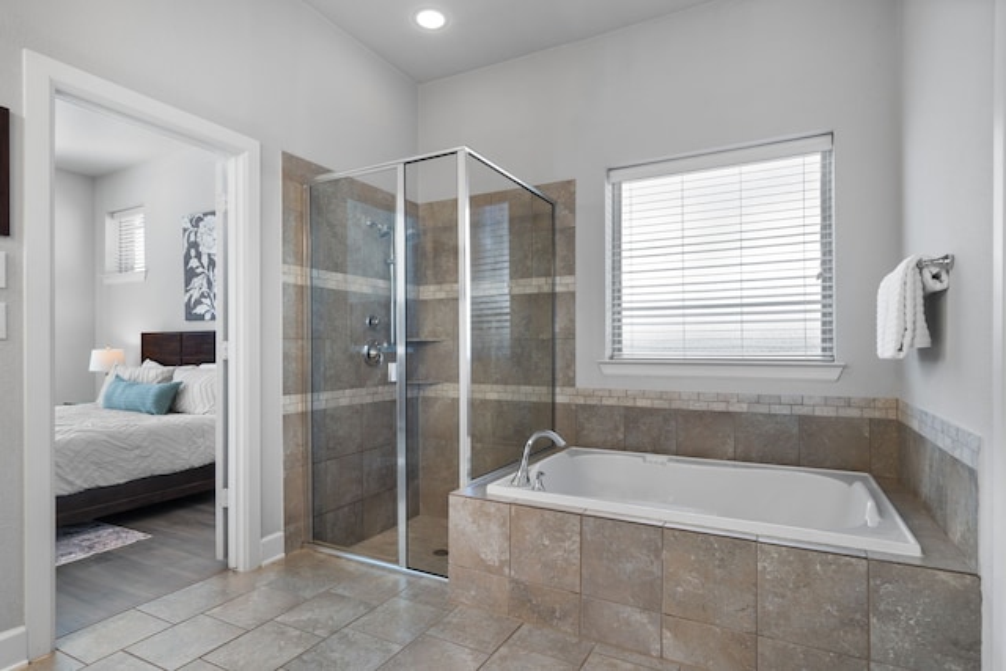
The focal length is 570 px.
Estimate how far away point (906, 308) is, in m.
1.88
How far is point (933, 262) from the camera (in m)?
1.82
